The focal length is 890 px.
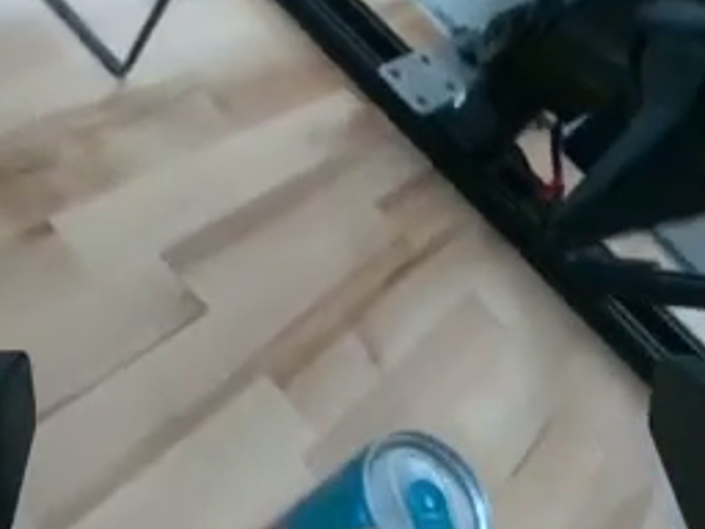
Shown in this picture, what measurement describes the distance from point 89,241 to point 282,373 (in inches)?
4.88

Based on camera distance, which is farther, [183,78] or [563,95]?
[563,95]

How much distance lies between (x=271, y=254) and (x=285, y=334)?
0.186 feet

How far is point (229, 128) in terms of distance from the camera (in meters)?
0.58

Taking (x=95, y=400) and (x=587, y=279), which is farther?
(x=587, y=279)

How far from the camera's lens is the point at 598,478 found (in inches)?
23.08

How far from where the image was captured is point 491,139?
2.269 ft

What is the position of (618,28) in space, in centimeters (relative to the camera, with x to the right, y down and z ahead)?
(17.1, -15.4, 59.5)

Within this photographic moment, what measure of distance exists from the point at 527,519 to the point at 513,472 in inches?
1.15

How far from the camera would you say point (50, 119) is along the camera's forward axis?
0.49m

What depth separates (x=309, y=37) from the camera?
0.71 meters

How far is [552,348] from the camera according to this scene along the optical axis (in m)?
0.64

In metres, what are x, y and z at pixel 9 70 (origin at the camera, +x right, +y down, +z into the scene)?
(-0.198, -0.112, 0.494)

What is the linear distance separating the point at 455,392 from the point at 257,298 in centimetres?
13.9

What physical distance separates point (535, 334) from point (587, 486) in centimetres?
11.1

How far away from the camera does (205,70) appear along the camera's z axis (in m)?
0.60

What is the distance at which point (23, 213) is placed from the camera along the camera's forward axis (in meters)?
0.44

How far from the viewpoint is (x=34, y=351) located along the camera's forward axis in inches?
15.69

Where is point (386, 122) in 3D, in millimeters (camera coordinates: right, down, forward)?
(25, -110, 695)

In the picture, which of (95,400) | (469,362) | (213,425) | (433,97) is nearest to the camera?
(95,400)

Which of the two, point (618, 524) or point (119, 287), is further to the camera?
point (618, 524)

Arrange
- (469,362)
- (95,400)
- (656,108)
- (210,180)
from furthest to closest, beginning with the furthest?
(469,362) → (210,180) → (95,400) → (656,108)

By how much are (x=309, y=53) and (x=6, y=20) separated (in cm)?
24.9
